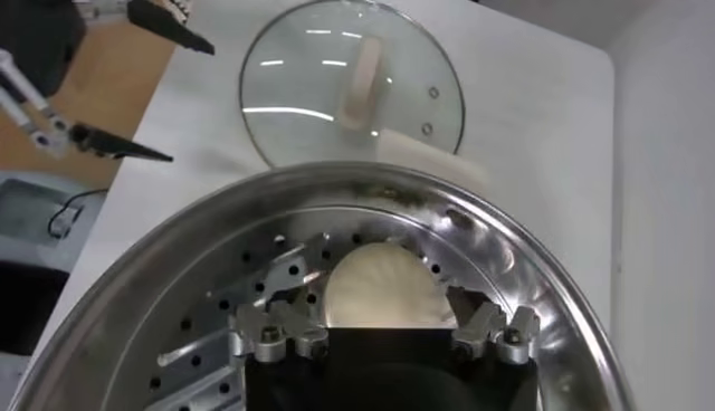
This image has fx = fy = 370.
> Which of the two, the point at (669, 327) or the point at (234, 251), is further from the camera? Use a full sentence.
In this photo, of the point at (669, 327) and the point at (234, 251), the more distant one is the point at (669, 327).
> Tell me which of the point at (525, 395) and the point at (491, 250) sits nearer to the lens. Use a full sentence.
Between the point at (525, 395) and the point at (491, 250), the one that comes first in depth is the point at (525, 395).
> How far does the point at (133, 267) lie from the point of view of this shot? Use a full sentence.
The range from the camera to the point at (133, 267) is 7.6 in.
